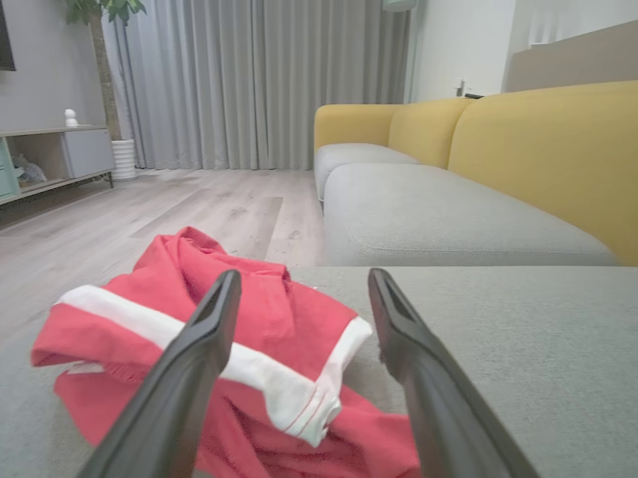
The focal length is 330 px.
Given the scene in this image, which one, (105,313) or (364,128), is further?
(364,128)

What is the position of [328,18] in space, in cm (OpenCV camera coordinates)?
(9.1, -214.1, 321.5)

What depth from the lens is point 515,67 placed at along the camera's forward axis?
5.387ft

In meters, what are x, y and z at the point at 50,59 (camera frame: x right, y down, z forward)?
(-2.014, -1.360, 2.316)

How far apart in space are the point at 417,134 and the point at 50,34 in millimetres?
2772

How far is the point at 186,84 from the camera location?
3.33m

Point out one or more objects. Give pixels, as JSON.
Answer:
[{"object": "garment", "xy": [249, 346]}]

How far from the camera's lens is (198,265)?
222 millimetres

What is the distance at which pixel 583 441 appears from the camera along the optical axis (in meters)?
0.20

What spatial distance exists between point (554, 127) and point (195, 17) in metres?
3.43

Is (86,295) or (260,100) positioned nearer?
(86,295)

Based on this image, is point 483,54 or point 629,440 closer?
point 629,440

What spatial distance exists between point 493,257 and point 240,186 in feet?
7.77

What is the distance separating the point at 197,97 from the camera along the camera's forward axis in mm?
3374

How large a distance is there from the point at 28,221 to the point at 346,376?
7.493ft

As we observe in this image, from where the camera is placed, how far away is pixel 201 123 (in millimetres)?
3454

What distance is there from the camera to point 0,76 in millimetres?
1903

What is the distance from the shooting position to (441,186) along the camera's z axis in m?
1.06
